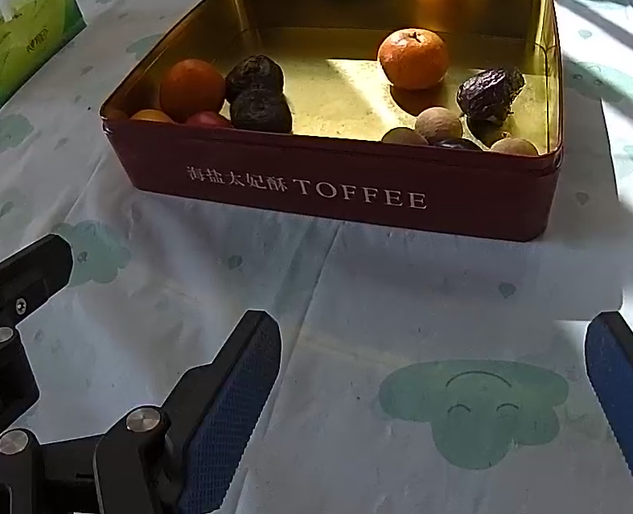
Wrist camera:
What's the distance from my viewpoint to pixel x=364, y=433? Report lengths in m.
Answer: 0.176
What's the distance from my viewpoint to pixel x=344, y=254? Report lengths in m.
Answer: 0.224
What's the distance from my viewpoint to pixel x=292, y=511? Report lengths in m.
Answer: 0.163
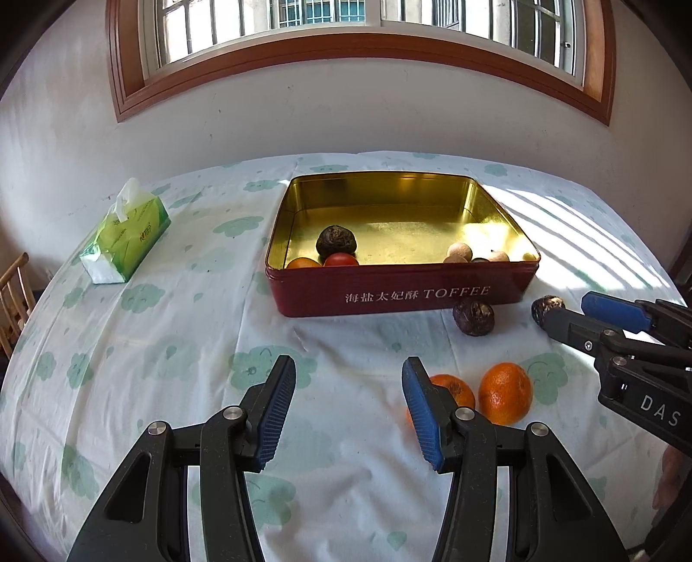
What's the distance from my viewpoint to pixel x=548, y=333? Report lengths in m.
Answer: 0.123
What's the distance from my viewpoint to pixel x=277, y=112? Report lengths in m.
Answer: 0.526
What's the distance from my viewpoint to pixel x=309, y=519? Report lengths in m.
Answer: 0.111
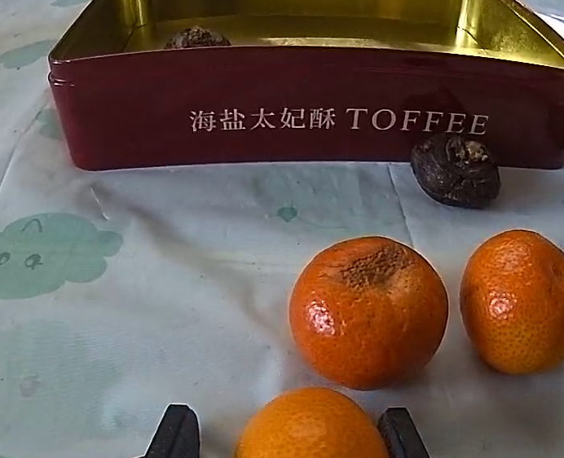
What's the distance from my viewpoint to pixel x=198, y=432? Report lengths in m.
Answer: 0.114
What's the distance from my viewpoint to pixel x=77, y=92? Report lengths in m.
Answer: 0.178
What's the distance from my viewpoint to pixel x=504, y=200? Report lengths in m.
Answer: 0.192
